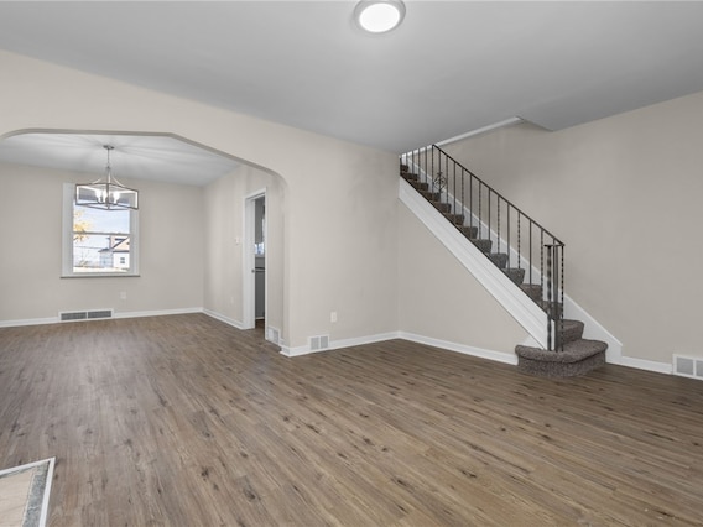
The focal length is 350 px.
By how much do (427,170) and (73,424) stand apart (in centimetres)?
557

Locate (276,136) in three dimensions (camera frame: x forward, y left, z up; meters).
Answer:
(3.95, 0.85, 1.44)

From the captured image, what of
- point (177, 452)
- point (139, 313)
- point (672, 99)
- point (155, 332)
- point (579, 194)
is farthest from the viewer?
point (139, 313)

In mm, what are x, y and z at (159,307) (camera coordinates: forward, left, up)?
(6969, 3914, -891)

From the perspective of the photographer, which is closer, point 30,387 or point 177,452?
point 177,452

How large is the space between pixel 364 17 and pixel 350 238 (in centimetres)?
277

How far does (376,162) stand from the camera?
4.96 metres

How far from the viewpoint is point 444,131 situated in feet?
14.1

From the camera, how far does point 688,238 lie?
348 cm

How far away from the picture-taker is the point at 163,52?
254 centimetres

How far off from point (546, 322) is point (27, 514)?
4074mm

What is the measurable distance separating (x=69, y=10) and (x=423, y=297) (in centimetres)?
436

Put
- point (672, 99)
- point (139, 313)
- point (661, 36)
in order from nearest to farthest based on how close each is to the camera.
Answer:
1. point (661, 36)
2. point (672, 99)
3. point (139, 313)

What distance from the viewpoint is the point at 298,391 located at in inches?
117

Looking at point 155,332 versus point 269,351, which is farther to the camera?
point 155,332

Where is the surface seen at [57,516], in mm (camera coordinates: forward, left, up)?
(1430, 1242, -1068)

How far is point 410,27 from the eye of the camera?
235 cm

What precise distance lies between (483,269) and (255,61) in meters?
3.16

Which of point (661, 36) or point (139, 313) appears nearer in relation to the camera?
point (661, 36)

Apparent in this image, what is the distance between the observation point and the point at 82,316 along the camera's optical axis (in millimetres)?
6157

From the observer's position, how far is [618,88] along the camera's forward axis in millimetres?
3260

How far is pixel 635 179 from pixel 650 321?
144 centimetres

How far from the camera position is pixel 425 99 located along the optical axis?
3418 millimetres
